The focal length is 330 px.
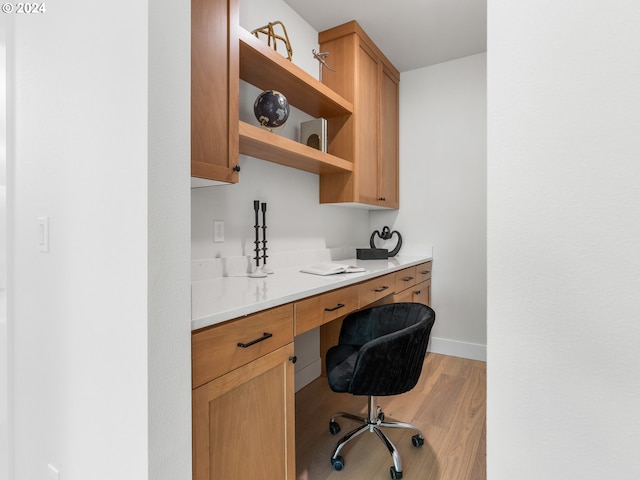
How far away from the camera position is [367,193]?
2.62 metres

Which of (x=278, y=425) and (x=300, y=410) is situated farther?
(x=300, y=410)

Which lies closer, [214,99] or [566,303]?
[566,303]

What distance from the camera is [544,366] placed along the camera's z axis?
0.45m

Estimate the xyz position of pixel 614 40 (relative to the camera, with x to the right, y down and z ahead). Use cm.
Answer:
(37, -25, 41)

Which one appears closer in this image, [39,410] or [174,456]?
[174,456]

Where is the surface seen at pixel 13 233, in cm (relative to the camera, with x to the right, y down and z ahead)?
(-117, -2, 125)

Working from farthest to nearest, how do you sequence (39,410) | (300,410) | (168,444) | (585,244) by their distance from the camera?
(300,410) > (39,410) > (168,444) > (585,244)

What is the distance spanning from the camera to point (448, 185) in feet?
9.96

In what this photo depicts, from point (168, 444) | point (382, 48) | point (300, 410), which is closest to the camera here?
point (168, 444)

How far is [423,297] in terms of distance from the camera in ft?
9.47

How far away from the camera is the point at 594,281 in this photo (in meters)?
0.42

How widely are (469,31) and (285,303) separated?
8.57 feet

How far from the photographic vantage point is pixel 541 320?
1.48ft

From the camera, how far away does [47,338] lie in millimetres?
1073

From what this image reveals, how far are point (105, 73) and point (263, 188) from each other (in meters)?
1.22

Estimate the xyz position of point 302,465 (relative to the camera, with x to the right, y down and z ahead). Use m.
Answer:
(-0.08, 1.06, 1.55)

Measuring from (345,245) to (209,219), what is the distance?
152 centimetres

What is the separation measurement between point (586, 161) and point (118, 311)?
975 mm

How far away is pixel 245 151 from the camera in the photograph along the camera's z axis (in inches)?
70.9

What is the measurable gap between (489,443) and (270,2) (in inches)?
96.6

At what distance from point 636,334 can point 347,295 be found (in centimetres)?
130

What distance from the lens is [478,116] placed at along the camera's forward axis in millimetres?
2889
